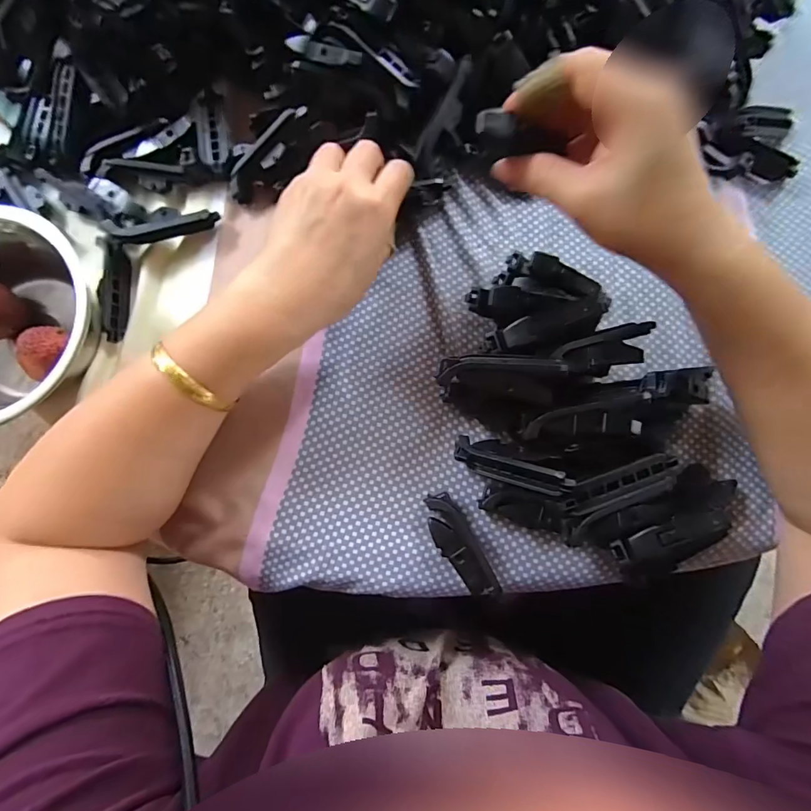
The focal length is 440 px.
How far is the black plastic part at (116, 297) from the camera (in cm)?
30.3
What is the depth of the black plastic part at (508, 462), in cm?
26.2
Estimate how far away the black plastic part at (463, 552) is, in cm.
27.4
